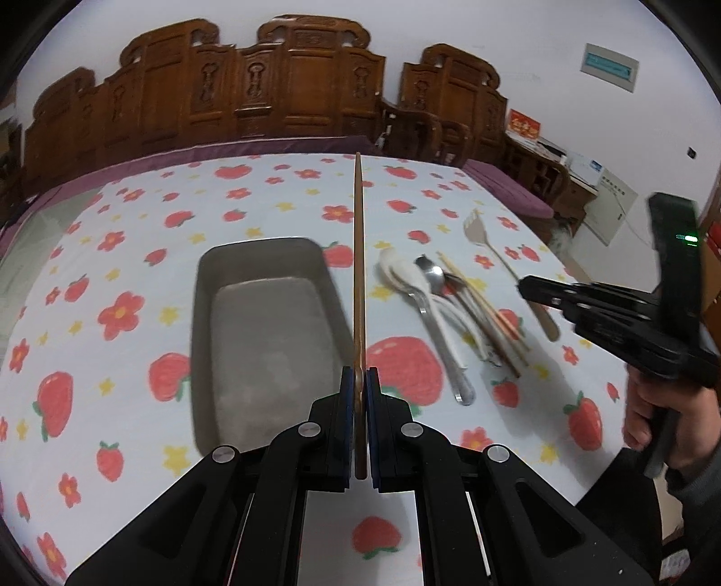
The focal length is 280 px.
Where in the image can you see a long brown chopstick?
(359, 270)

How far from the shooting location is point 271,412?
0.664 ft

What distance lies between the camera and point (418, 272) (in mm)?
309

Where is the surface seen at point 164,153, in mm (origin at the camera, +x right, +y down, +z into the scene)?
(-842, -660, 836)

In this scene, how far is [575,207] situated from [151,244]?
6.440ft

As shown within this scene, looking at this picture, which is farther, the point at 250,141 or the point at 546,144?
the point at 546,144

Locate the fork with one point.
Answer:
[477,230]

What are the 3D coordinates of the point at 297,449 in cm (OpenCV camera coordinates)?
(-1.8, 4.1, 7.1)

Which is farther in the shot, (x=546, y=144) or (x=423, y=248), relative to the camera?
(x=546, y=144)

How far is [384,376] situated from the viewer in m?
0.246

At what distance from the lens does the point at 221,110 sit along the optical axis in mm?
878

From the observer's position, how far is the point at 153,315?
238 millimetres

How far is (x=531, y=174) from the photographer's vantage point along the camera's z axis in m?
1.154

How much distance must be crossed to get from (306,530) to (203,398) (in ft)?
0.397

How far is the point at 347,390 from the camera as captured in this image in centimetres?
10.3

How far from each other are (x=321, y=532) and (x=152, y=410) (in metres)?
0.169

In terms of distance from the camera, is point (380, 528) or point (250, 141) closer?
point (380, 528)

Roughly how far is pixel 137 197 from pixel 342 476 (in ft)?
2.007

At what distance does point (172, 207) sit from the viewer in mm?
376

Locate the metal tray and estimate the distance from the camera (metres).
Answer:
[266,245], 0.265 metres
